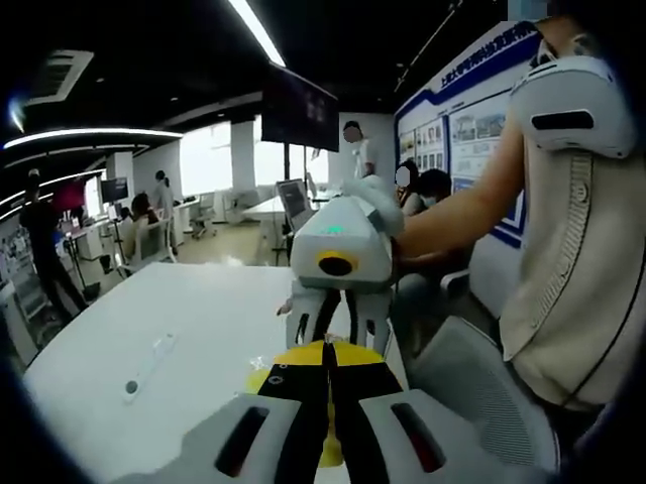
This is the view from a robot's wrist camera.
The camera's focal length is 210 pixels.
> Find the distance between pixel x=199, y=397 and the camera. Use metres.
Estimated at 0.285 metres.
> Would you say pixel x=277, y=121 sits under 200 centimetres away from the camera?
Yes
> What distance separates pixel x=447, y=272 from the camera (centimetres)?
Around 106.9 centimetres.
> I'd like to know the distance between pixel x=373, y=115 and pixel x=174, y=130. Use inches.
I'd say 190.4 inches.
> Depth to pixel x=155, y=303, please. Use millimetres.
The camera is 574 millimetres from pixel x=155, y=303.
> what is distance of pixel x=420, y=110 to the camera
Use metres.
Roughly 2.550 metres from the viewpoint.
